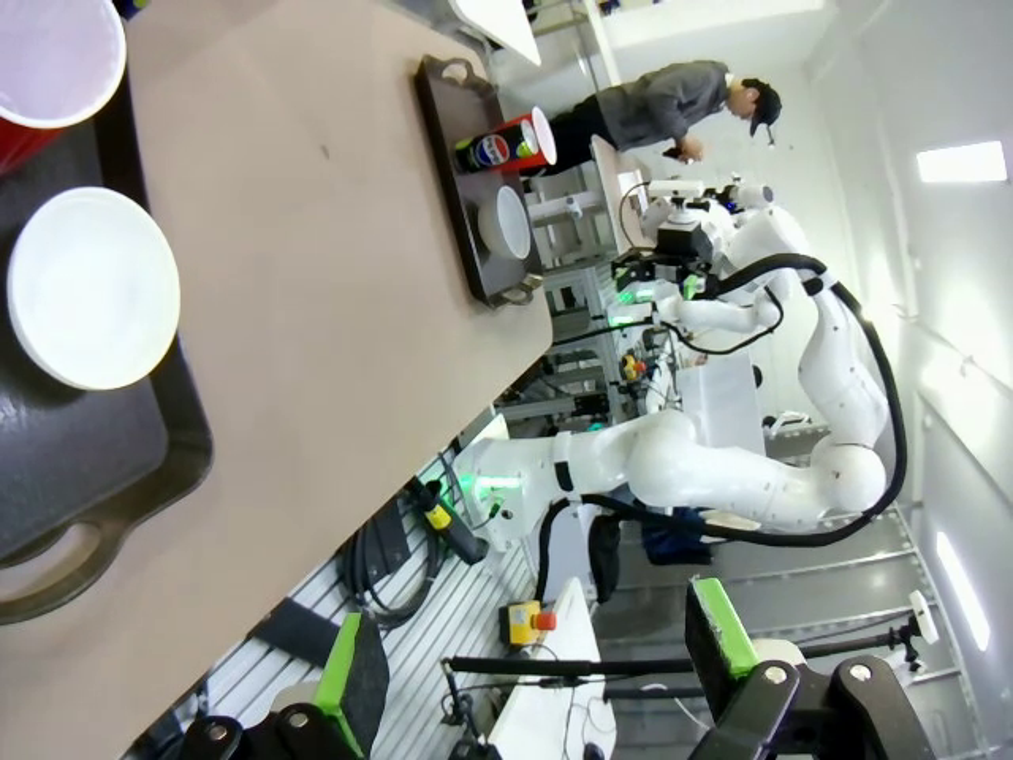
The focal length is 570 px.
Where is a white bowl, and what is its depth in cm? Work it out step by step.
Pixel: (504, 228)
Opposite edges: (495, 196), (512, 259)
Apparent size = sqrt((512 - 495)^2 + (259 - 196)^2) = 65 px
Actual size: about 10.5 cm
Distance from the camera = focal length * actual size / apparent size = 570 * 10.5 / 65 = 92.1 cm
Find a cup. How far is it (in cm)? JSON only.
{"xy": [65, 46], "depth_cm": 19.7}
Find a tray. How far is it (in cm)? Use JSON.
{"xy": [100, 459], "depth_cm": 28.5}
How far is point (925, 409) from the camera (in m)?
3.280
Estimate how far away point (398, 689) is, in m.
0.734
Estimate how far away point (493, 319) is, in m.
0.860
